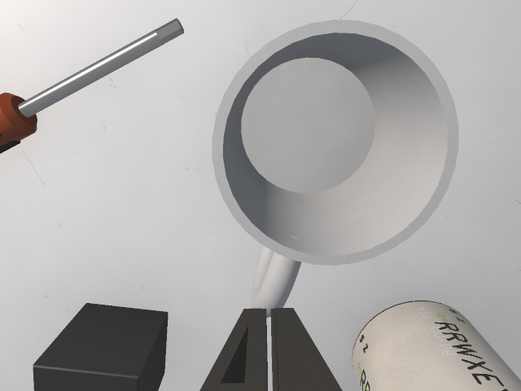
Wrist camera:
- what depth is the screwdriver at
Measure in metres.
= 0.165
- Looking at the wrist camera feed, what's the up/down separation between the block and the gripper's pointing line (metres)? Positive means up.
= -0.056
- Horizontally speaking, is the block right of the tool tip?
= No.
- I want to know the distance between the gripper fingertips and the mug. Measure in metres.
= 0.106
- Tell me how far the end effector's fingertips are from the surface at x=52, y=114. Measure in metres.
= 0.149
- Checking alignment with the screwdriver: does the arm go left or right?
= left
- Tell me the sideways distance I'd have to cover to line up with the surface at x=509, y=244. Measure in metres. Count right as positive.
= 0.120
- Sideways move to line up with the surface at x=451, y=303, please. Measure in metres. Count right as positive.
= 0.096
